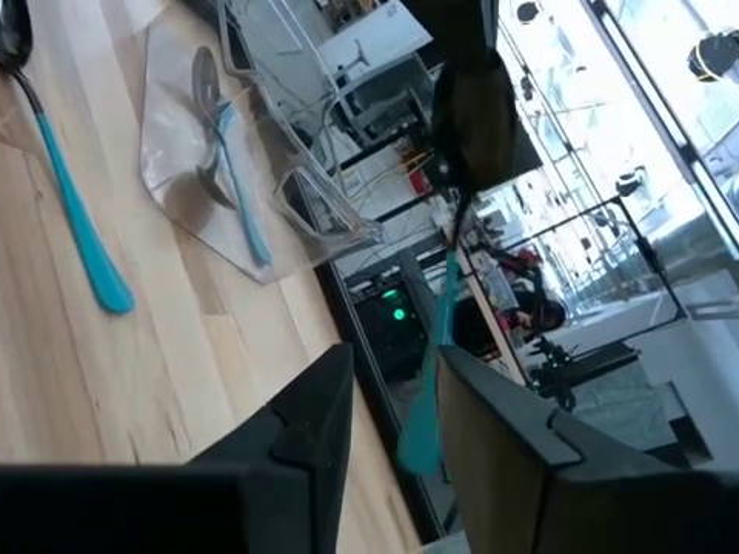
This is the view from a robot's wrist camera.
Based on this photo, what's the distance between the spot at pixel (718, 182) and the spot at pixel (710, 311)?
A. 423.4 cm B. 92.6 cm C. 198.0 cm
B. 92.6 cm
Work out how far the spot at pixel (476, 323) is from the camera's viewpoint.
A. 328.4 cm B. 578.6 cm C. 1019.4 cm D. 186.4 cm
A. 328.4 cm
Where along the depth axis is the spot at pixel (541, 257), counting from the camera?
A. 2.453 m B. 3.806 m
B. 3.806 m
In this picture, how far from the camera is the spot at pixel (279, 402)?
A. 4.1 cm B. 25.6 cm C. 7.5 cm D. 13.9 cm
C. 7.5 cm
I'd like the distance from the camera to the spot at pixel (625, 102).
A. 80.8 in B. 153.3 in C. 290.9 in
B. 153.3 in
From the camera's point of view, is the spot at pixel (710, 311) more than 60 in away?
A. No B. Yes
B. Yes
